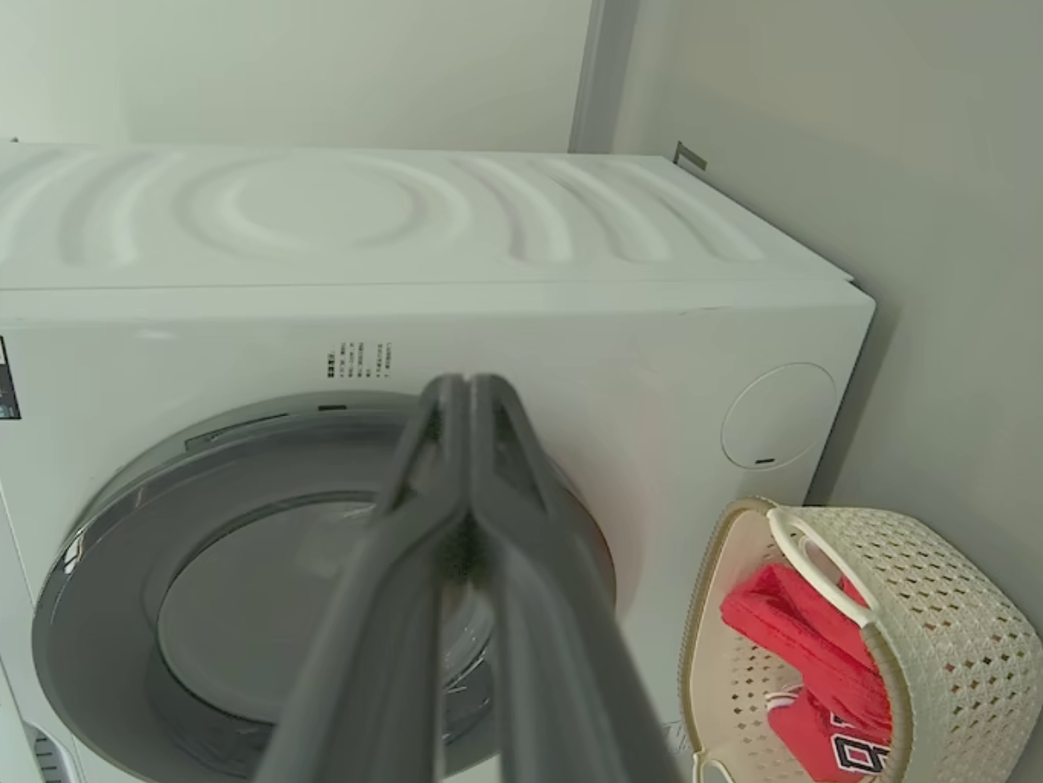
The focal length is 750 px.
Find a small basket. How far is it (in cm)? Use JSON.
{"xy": [955, 646], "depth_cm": 43.7}
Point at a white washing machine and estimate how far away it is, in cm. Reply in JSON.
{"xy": [112, 355], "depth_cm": 52.2}
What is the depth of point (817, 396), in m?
0.583
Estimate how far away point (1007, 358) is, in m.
0.493
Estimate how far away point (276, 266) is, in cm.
59.7
